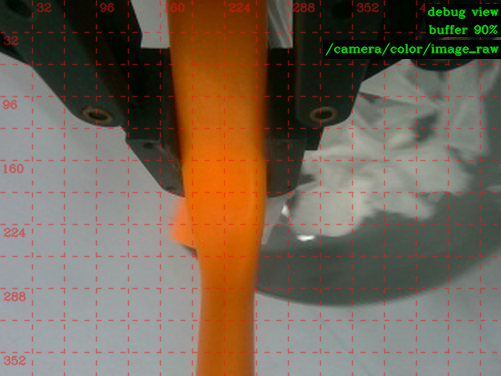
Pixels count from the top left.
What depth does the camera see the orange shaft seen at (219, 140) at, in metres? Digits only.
0.082
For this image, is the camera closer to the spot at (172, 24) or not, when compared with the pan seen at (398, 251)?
Yes
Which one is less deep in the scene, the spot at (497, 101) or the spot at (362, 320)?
spot at (497, 101)
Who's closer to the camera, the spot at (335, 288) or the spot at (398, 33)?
spot at (398, 33)
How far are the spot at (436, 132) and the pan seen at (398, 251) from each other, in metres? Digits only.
0.075
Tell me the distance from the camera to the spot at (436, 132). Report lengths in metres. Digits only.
0.174
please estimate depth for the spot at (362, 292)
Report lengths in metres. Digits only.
0.213
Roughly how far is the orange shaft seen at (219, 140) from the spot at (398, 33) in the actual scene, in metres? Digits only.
0.044
